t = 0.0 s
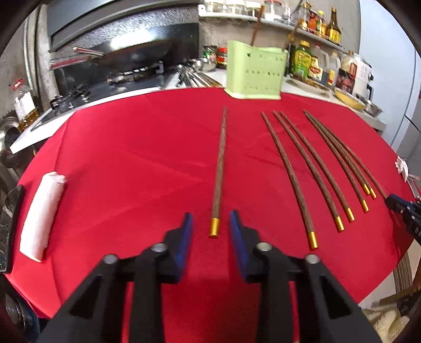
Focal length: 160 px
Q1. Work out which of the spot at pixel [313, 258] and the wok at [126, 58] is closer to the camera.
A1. The spot at pixel [313, 258]

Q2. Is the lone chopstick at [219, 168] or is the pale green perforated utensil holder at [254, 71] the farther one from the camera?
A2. The pale green perforated utensil holder

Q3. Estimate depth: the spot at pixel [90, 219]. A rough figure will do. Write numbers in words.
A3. One hundred thirty-three millimetres

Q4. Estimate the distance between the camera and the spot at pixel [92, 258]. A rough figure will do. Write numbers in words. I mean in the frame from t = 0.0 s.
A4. One hundred five millimetres

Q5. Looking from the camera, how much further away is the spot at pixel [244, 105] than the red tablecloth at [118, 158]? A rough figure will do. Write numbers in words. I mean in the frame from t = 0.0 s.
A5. One hundred seventeen millimetres

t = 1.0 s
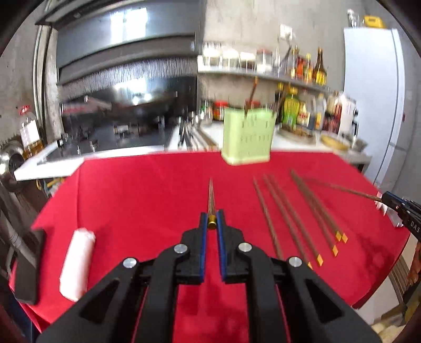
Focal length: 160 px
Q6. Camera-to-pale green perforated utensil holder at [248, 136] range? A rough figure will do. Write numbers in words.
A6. Four hundred thirteen millimetres

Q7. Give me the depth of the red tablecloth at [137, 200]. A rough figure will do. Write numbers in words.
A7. Three hundred four millimetres

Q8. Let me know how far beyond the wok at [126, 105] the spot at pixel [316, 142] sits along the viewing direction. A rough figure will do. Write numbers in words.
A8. Two hundred one millimetres

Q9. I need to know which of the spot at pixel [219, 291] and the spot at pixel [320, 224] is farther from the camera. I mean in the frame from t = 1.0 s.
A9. The spot at pixel [320, 224]

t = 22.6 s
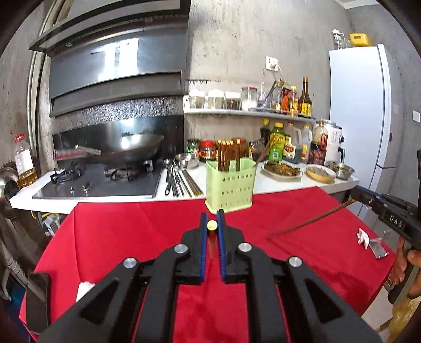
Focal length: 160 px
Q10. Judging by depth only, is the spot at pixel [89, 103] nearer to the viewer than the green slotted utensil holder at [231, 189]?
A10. Nope

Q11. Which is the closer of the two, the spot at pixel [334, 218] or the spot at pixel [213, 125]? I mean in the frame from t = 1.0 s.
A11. The spot at pixel [334, 218]

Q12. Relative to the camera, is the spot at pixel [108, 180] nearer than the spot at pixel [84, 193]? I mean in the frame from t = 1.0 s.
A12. Nope

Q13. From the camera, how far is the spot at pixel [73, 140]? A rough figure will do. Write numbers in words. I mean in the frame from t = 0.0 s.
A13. Two hundred forty-one millimetres

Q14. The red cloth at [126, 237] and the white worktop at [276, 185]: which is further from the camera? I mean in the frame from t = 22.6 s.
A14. The white worktop

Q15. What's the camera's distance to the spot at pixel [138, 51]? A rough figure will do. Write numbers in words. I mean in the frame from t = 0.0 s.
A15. Three hundred seventy-two millimetres

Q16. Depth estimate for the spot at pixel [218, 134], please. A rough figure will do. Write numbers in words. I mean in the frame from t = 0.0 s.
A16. Two hundred thirty-two millimetres

